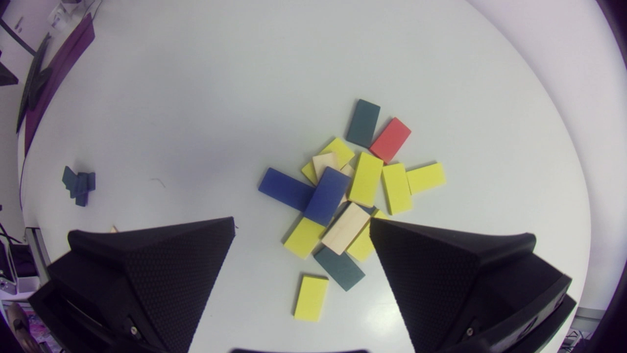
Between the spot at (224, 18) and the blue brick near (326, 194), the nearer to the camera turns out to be the blue brick near (326, 194).
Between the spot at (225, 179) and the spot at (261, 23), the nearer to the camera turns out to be the spot at (225, 179).
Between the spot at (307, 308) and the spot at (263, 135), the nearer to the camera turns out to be the spot at (307, 308).
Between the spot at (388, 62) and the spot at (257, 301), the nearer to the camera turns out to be the spot at (257, 301).
